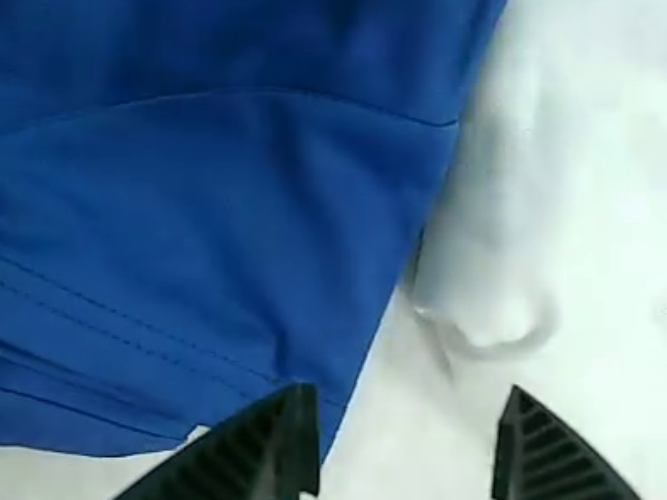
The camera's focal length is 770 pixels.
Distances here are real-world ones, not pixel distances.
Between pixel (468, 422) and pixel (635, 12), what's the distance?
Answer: Roughly 12.1 cm
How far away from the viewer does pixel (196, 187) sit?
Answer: Roughly 19.8 cm
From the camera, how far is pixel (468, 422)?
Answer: Roughly 22.3 cm
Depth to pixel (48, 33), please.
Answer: Roughly 19.2 cm
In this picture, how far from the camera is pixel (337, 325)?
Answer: Roughly 20.0 cm
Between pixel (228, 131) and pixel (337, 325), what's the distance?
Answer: Roughly 5.7 cm
